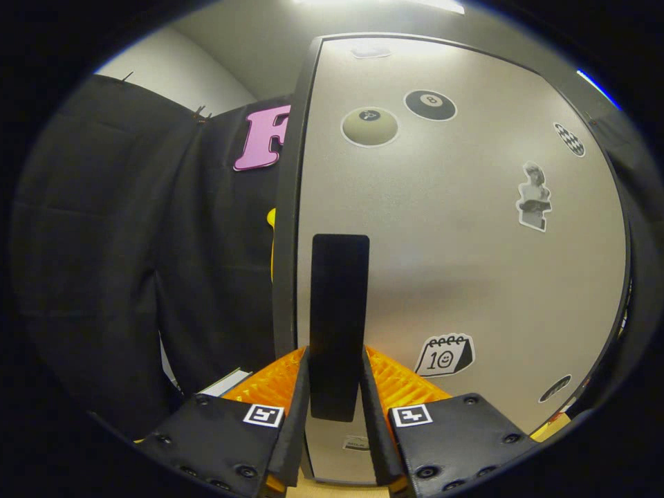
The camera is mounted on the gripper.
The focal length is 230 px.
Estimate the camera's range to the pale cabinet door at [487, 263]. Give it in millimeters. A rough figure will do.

About 123 millimetres

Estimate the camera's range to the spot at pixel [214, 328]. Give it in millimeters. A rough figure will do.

About 590 millimetres

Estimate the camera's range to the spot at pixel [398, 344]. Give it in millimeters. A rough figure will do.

About 132 millimetres

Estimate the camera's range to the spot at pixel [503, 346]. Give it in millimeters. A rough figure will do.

About 114 millimetres

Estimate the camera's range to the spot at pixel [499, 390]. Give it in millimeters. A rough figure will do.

About 108 millimetres

